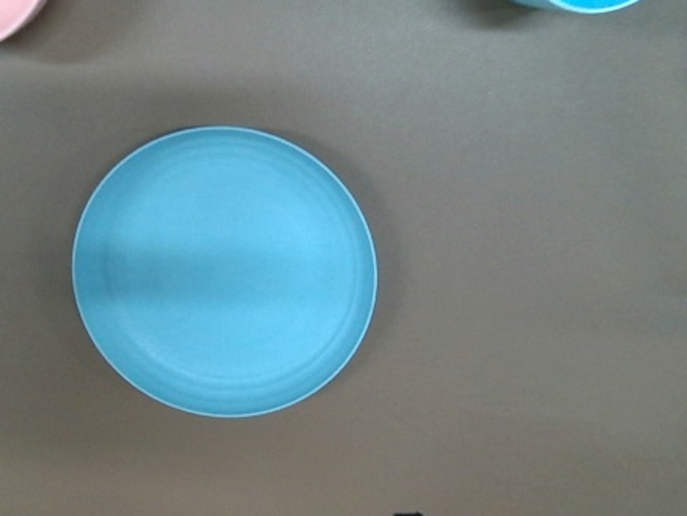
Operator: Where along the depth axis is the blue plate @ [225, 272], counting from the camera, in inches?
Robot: 16.6
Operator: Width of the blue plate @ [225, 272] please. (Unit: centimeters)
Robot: 20.7
